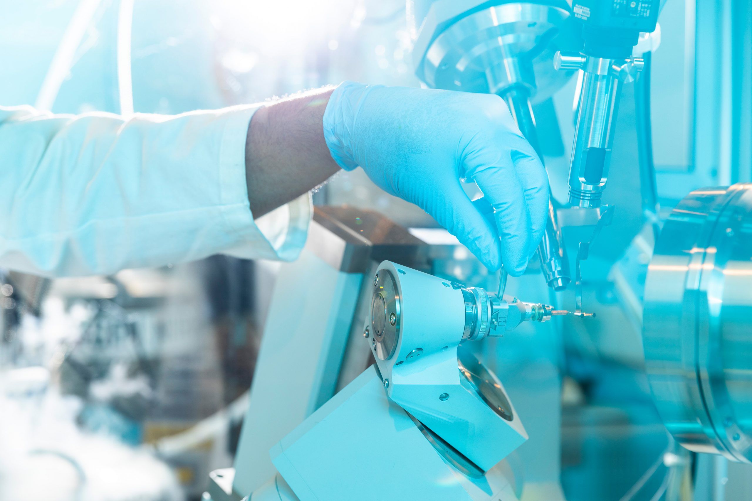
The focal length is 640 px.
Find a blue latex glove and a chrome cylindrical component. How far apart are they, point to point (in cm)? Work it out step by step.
Blue latex glove: at (445, 157), depth ~ 37.0 cm
Chrome cylindrical component: at (552, 230), depth ~ 39.8 cm
Difference across the image ~ 8.1 cm
Depth difference = 39.8 - 37.0 = 2.8 cm
Straight-line distance = sqrt(difference across the image**2 + depth difference**2) = sqrt(8.1**2 + 2.8**2) = 8.6 cm
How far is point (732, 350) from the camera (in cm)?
30.4
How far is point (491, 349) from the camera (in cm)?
46.2
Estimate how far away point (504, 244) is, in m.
0.36
